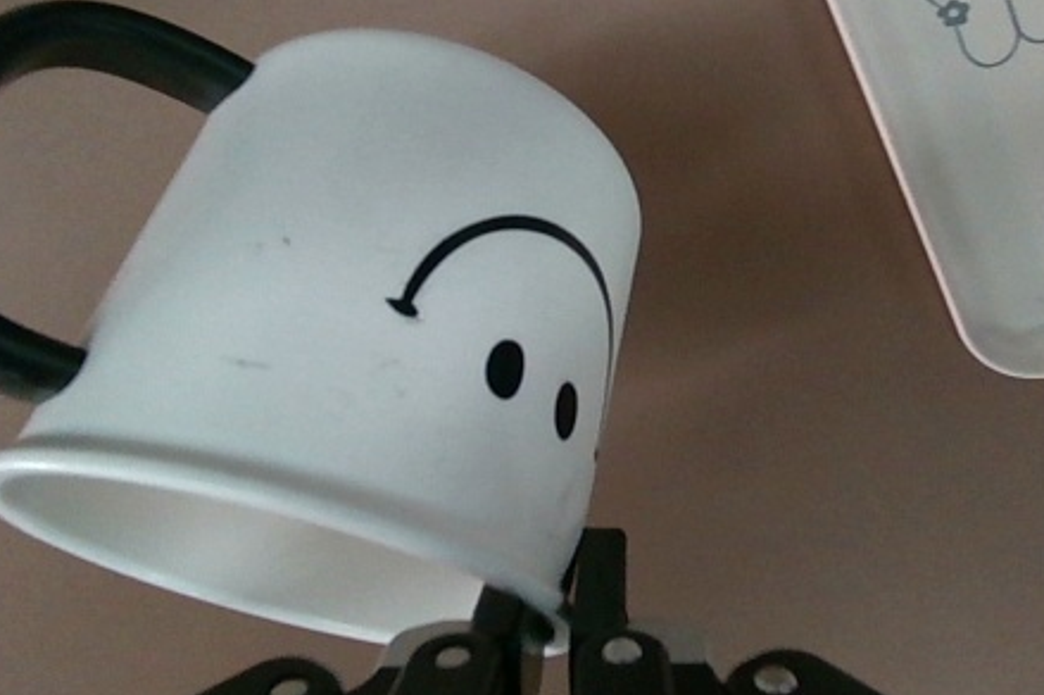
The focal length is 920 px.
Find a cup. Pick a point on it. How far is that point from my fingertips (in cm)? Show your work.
Where the fingertips would meet: pixel (563, 582), depth ≈ 16.4 cm
Cup: pixel (319, 420), depth ≈ 11.1 cm
Ahead = object depth - fingertip depth = 11.1 - 16.4 = -5.3 cm
Right of the fingertips ≈ -2.6 cm
Down from the fingertips ≈ -4.0 cm
Total distance = √(ahead² + right² + down²) = √((-5.3)² + (-2.6)² + (-4.0)²) = 7.1 cm
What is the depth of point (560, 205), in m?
0.147
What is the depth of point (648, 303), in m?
0.362
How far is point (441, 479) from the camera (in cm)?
11.6
